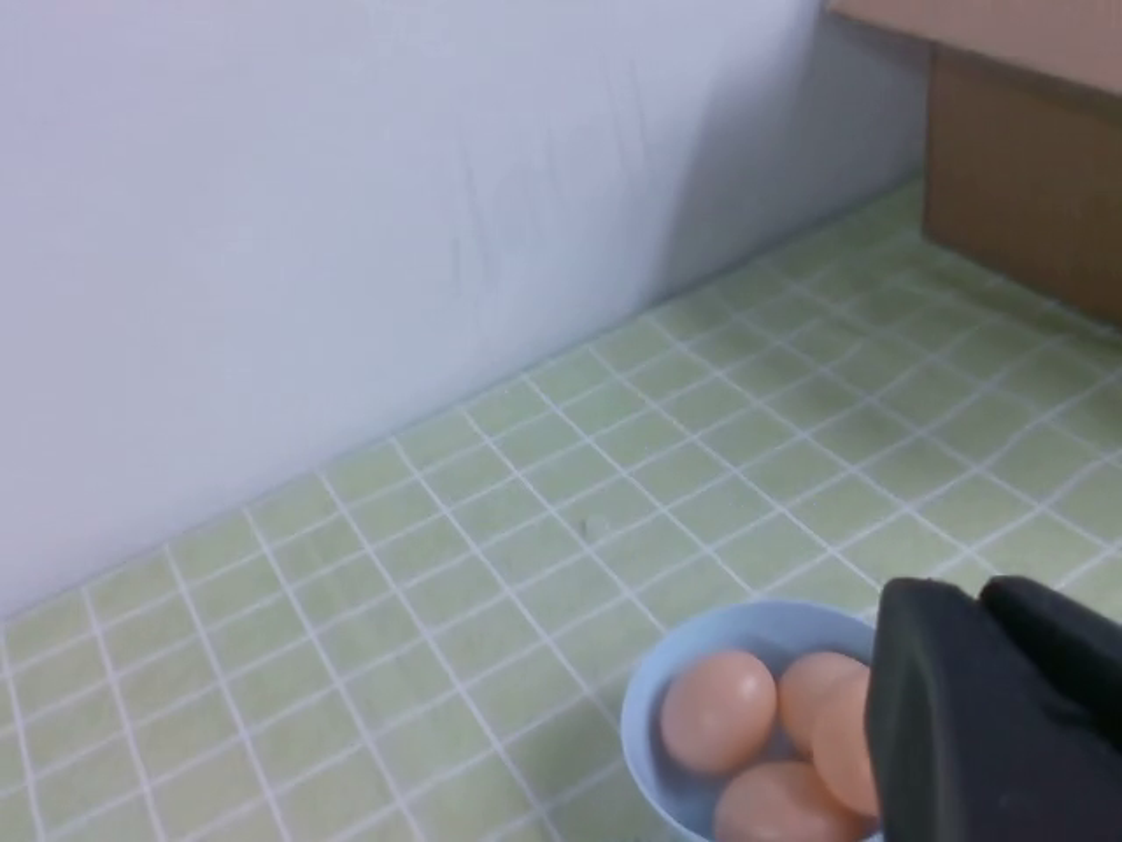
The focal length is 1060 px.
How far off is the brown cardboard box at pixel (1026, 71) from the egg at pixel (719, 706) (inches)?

15.0 in

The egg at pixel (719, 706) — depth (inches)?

16.3 in

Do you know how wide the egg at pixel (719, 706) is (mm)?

51 mm

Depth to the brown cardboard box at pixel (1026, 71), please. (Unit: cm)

56.8 cm

